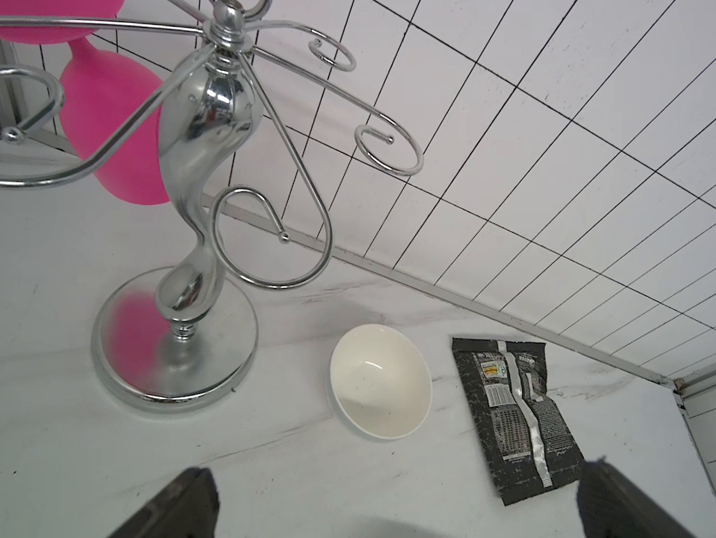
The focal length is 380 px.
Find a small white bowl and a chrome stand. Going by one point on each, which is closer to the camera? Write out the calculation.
Small white bowl: pixel (380, 381), depth: about 45.9 cm
Chrome stand: pixel (176, 331), depth: about 38.0 cm
Depths: 38.0 < 45.9
Answer: chrome stand
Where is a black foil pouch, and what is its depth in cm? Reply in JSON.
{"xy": [528, 445], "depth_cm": 50.7}
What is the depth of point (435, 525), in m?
0.410
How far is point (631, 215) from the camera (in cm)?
52.6
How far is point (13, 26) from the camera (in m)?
0.164
